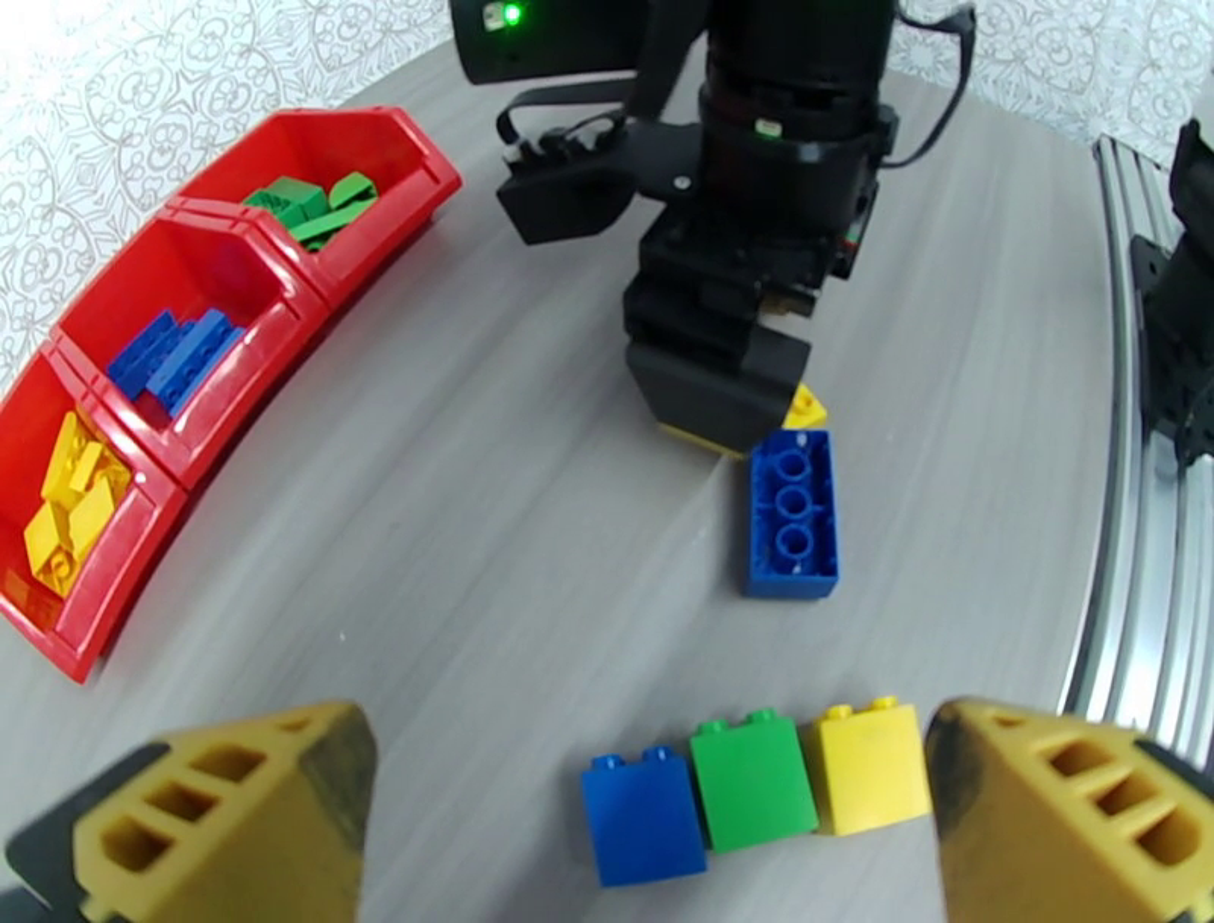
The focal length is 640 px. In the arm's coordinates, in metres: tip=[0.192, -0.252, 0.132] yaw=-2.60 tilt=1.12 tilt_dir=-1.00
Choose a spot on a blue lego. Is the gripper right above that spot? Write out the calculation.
Blue lego: pixel (647, 834)
Where the gripper would land: (661, 797)
Gap right in the image ≈ -0.004 m
Gap up in the image ≈ -0.011 m
Image right, in the arm's axes = (cos(yaw), sin(yaw)) = (cos(-2.60), sin(-2.60)) = (-0.857, -0.516)
Image up, in the arm's axes = (-sin(yaw), cos(yaw)) = (0.516, -0.857)
Move = gap right × image right + gap up × image up = -0.004 × (-0.857, -0.516) + (-0.011) × (0.516, -0.857) = (-0.002, 0.011) m
Goal = tip + move = (0.192, -0.252) + (-0.002, 0.011) = (0.190, -0.241) m
Distance to move = √((-0.002)² + 0.011²) = 0.011 m
Lined up (within 0.02 m)? 0.011 < 0.02, so yes
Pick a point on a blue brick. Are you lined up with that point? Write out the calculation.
Blue brick: pixel (794, 533)
Where the gripper would land: (661, 797)
Gap right in the image ≈ 0.051 m
Gap up in the image ≈ 0.092 m
Image right, in the arm's axes = (cos(yaw), sin(yaw)) = (cos(-2.60), sin(-2.60)) = (-0.857, -0.516)
Image up, in the arm's axes = (-sin(yaw), cos(yaw)) = (0.516, -0.857)
Move = gap right × image right + gap up × image up = 0.051 × (-0.857, -0.516) + 0.092 × (0.516, -0.857) = (0.004, -0.105) m
Goal = tip + move = (0.192, -0.252) + (0.004, -0.105) = (0.196, -0.357) m
Distance to move = √(0.004² + (-0.105)²) = 0.105 m
Lined up (within 0.02 m)? 0.105 ≥ 0.02, so no
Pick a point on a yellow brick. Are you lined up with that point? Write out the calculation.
Yellow brick: pixel (865, 764)
Where the gripper would land: (661, 797)
Gap right in the image ≈ 0.064 m
Gap up in the image ≈ 0.005 m
Image right, in the arm's axes = (cos(yaw), sin(yaw)) = (cos(-2.60), sin(-2.60)) = (-0.857, -0.516)
Image up, in the arm's axes = (-sin(yaw), cos(yaw)) = (0.516, -0.857)
Move = gap right × image right + gap up × image up = 0.064 × (-0.857, -0.516) + 0.005 × (0.516, -0.857) = (-0.052, -0.037) m
Goal = tip + move = (0.192, -0.252) + (-0.052, -0.037) = (0.140, -0.289) m
Distance to move = √((-0.052)² + (-0.037)²) = 0.064 m
Lined up (within 0.02 m)? 0.064 ≥ 0.02, so no
